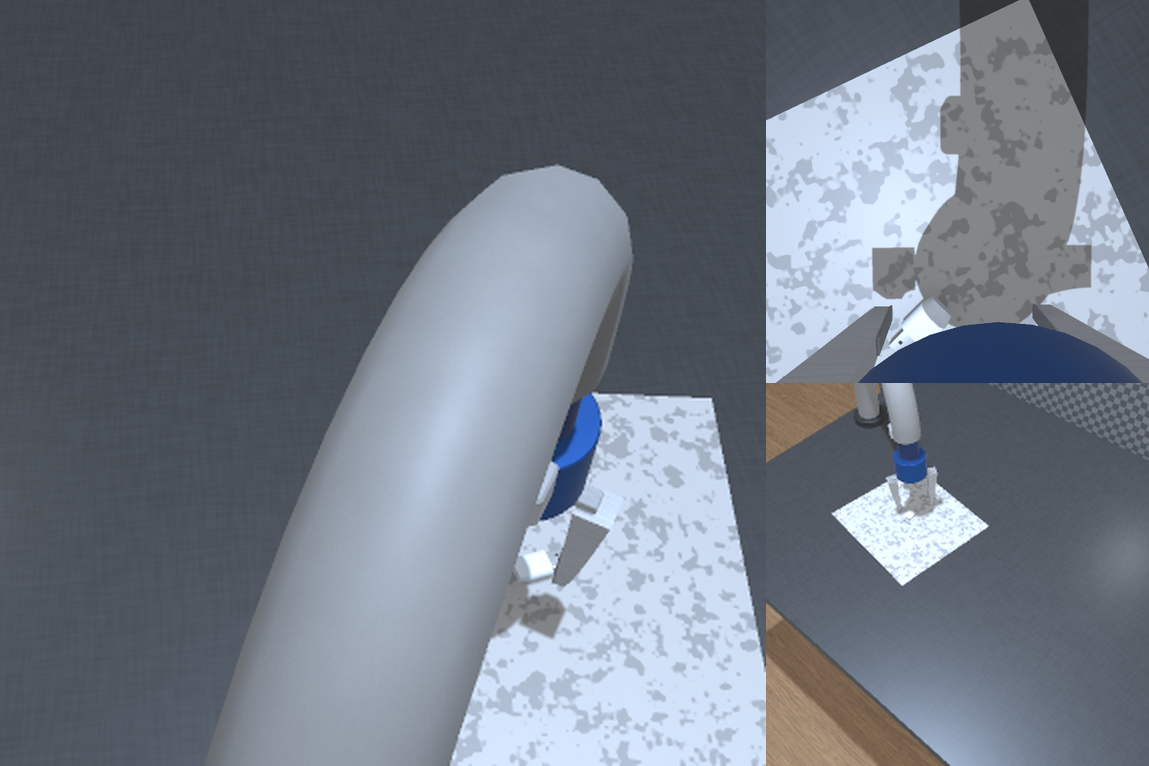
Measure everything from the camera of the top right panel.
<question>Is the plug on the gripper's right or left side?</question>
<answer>To center on the plug, the arm must translate left.</answer>
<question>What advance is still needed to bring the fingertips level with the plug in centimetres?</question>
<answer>Measured along the approach axis, the fingertips are short of the plug by 1.3 centimeters.</answer>
